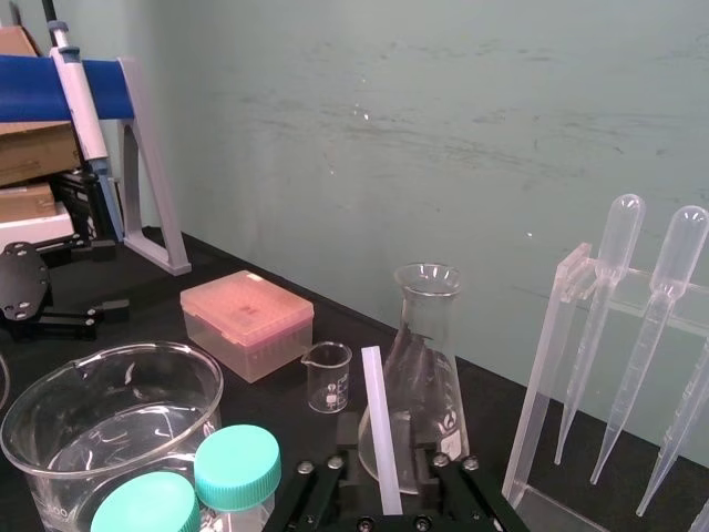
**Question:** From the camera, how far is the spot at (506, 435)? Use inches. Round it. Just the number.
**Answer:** 14

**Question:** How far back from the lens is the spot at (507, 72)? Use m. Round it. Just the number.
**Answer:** 0.59

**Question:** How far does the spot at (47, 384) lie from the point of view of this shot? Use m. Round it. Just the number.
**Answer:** 0.22

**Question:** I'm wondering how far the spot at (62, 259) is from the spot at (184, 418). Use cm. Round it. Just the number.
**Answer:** 21

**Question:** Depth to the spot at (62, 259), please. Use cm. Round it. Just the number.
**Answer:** 37

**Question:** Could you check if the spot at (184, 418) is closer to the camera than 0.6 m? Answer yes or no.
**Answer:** yes

